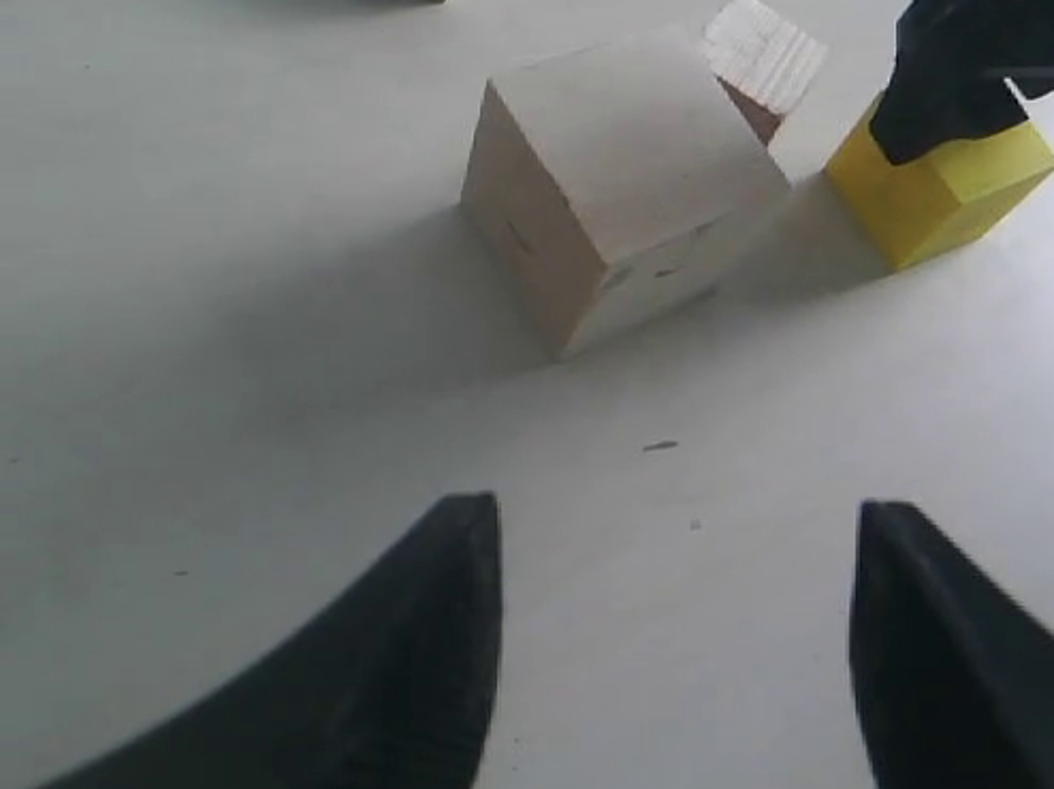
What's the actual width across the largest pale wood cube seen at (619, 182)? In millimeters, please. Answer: The largest pale wood cube seen at (619, 182): about 103 millimeters.
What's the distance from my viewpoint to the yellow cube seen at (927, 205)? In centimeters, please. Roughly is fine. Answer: I'd estimate 43 centimeters.
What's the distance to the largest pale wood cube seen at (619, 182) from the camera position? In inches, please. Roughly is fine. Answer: Somewhere near 14 inches.
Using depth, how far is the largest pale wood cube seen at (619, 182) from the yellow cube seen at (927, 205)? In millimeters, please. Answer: Roughly 149 millimeters.
